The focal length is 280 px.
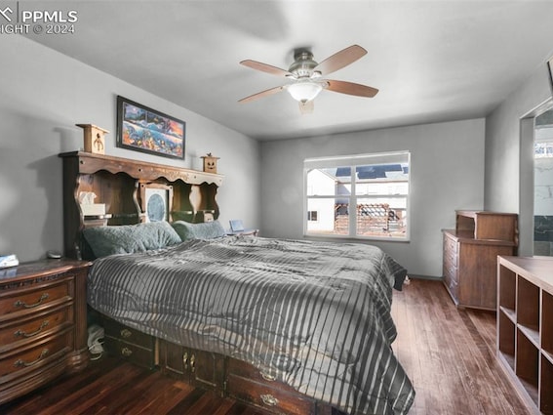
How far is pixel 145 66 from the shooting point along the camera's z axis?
2.73 m

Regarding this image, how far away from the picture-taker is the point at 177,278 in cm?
193

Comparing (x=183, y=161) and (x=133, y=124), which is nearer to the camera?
(x=133, y=124)

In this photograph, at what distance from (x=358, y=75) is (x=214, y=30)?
154cm

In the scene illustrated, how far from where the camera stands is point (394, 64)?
2729 mm

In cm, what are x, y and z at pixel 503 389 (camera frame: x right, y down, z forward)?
(156, 125, 199)

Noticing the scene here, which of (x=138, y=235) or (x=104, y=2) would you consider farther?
(x=138, y=235)

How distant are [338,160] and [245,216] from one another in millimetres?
2116

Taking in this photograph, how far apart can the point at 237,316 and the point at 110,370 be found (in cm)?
126

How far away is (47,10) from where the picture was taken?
6.26ft

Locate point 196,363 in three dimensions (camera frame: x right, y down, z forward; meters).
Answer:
(-0.55, 1.07, 1.91)

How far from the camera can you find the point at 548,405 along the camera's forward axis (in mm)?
1672

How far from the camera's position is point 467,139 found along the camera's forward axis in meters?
4.62

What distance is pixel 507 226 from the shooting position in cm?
337

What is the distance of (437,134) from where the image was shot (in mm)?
4769

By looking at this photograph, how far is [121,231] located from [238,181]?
9.45ft

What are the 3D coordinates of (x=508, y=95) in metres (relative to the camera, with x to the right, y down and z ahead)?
(2.83, -1.37, 3.54)

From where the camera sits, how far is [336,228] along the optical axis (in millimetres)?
5634

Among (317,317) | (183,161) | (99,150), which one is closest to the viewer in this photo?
(317,317)

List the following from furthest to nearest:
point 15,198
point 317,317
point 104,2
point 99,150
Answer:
point 99,150 > point 15,198 > point 104,2 > point 317,317

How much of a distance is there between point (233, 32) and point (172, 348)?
242 cm

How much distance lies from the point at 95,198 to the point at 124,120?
36.7 inches

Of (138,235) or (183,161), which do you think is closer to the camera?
(138,235)
